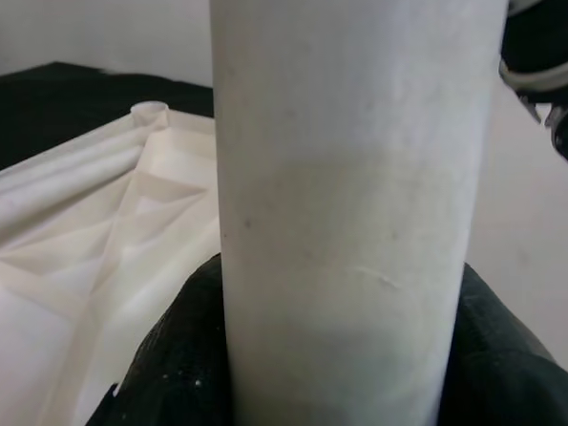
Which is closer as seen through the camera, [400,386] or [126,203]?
[400,386]

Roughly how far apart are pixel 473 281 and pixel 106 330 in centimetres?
24.3

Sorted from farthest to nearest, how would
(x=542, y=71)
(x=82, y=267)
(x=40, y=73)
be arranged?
(x=40, y=73) → (x=82, y=267) → (x=542, y=71)

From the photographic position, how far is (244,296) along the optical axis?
0.058 m

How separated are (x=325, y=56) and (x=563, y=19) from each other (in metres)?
0.212

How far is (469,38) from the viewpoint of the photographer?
5.2 cm

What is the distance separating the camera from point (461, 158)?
0.177ft

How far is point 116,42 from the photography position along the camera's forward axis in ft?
2.692

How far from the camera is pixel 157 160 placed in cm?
43.0

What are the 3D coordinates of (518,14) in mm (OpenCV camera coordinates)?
(125, -105, 203)

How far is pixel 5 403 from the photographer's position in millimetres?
224

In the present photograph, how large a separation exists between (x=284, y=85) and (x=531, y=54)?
0.224m

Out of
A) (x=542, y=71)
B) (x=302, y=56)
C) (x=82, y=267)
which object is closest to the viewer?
(x=302, y=56)

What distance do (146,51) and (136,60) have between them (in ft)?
0.104

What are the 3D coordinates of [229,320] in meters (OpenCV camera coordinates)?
(-0.009, 0.017, 0.063)

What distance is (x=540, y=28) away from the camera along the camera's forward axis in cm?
20.2

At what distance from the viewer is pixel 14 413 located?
8.63 inches

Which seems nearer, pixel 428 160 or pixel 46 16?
pixel 428 160

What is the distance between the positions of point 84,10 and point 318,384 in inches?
37.96

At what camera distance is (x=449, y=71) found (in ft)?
0.169

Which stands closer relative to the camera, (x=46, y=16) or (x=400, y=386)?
(x=400, y=386)

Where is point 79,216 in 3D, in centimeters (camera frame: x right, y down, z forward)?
(-18.4, 0.3, 35.3)

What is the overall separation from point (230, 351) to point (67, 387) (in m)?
0.216
